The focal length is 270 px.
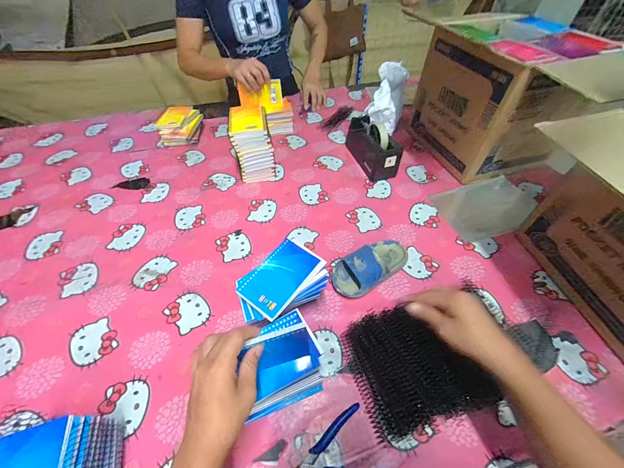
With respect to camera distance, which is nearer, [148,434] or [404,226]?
[148,434]

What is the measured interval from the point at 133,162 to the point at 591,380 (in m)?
1.16

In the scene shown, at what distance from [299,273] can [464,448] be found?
34.6cm

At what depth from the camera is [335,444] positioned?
15.30 inches

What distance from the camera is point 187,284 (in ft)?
1.83

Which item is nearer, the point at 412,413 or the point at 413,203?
the point at 412,413

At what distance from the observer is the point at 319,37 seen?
3.493 ft

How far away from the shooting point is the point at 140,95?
4.881 feet

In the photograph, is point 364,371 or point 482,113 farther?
point 482,113

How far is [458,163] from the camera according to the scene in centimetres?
73.6

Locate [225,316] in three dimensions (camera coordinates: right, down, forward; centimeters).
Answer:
(-16.5, 15.7, 51.5)

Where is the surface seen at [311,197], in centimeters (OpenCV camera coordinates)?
(-0.1, -9.7, 71.9)

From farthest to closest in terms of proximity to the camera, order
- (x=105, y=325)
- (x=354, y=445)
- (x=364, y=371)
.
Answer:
(x=105, y=325)
(x=364, y=371)
(x=354, y=445)

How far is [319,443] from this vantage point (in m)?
0.39

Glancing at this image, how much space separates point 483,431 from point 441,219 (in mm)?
428

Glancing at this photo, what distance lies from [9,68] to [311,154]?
1581 mm

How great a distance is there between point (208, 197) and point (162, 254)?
191 mm

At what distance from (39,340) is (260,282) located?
0.42 metres

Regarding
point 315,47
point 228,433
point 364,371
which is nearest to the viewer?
point 228,433

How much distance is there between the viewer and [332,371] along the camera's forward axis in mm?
451

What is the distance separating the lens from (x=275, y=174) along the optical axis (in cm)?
77.2

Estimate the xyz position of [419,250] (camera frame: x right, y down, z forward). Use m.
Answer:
(0.243, 0.038, 0.609)

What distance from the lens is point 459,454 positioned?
382 millimetres
